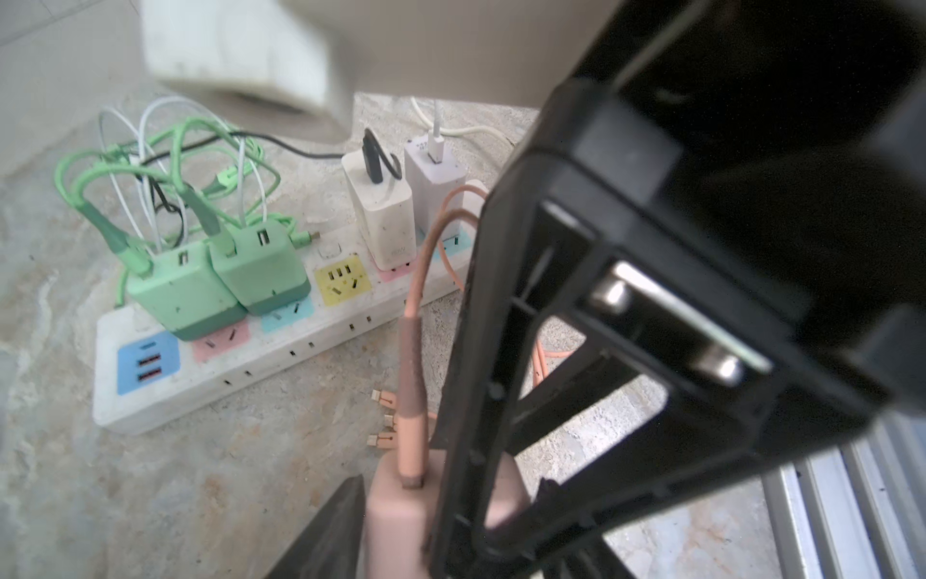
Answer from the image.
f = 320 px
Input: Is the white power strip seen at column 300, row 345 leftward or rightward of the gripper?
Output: left
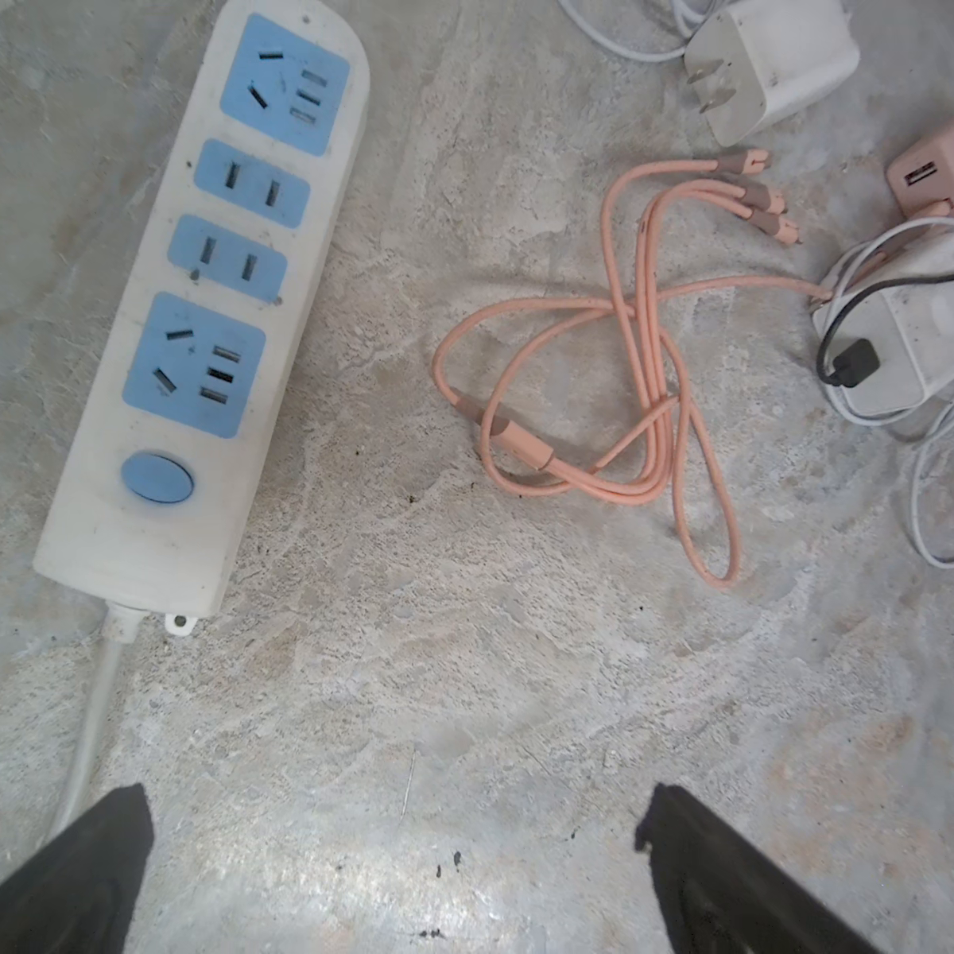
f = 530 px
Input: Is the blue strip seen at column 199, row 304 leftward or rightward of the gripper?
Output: left
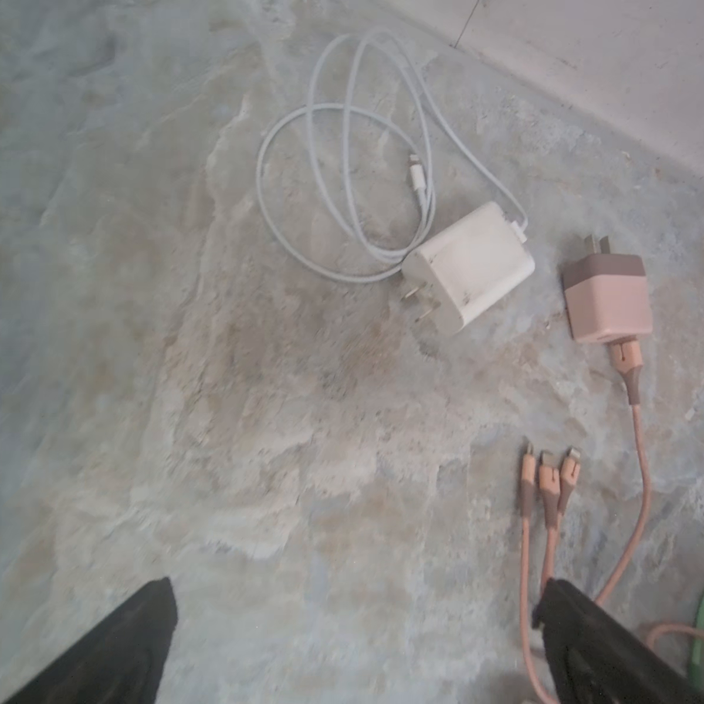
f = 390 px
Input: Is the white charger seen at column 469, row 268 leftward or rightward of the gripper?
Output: right
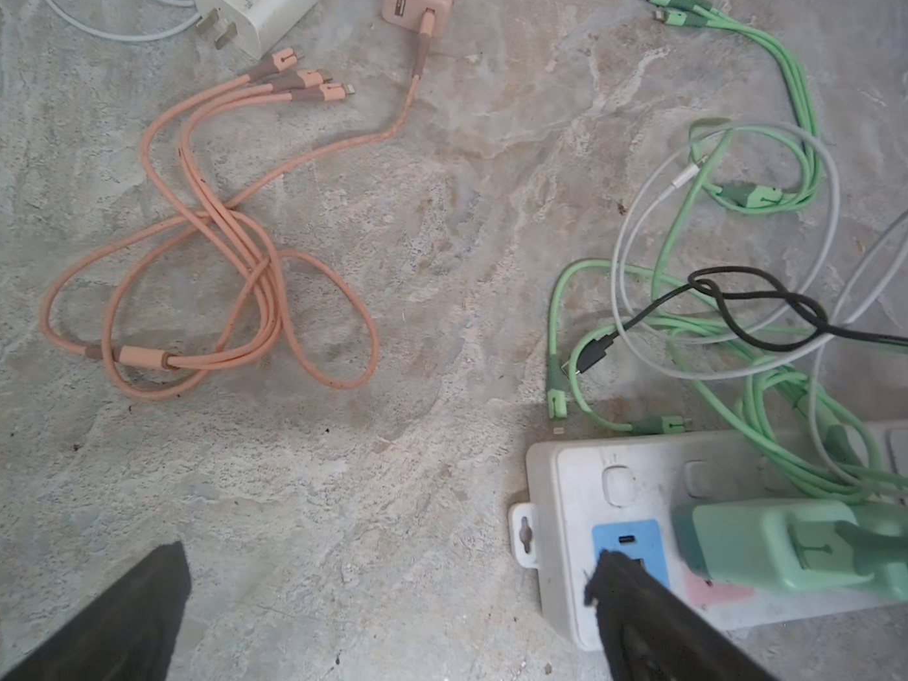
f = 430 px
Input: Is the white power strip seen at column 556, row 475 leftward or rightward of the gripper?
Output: right
